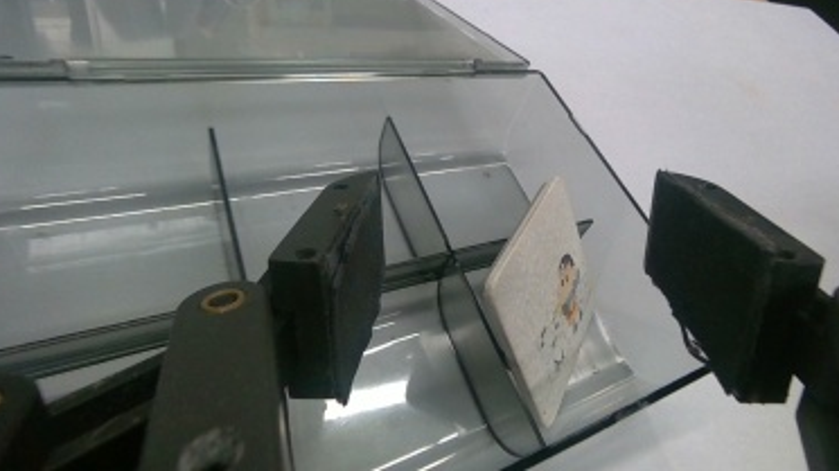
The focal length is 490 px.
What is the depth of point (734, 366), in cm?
7.7
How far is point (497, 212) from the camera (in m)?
0.202
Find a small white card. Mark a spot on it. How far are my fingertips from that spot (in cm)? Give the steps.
Where the fingertips would meet: pixel (510, 209), depth ≈ 11.2 cm
Small white card: pixel (537, 294), depth ≈ 13.9 cm
Ahead = object depth - fingertip depth = 13.9 - 11.2 = 2.7 cm
Right of the fingertips ≈ 1.0 cm
Down from the fingertips ≈ 2.5 cm
Straight-line distance = √(ahead² + right² + down²) = √(2.7² + 1.0² + 2.5²) = 3.8 cm
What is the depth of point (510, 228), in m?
0.199
